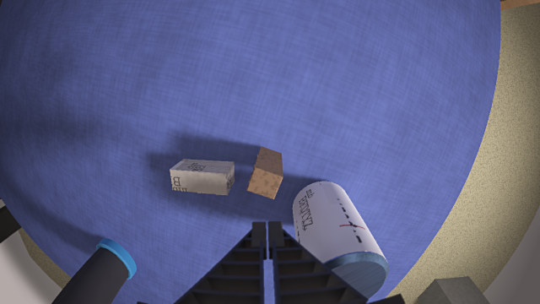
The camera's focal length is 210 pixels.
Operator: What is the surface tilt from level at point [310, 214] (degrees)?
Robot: About 90 deg
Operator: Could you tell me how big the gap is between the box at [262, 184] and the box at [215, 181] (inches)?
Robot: About 1 in
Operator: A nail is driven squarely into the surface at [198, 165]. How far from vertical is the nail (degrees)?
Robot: About 90 deg
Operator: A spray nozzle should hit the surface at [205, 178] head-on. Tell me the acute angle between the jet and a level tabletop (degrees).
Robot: About 90 deg
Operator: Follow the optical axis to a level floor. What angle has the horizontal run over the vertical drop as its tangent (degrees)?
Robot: About 16 deg
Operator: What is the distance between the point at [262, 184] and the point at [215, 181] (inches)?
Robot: About 2 in
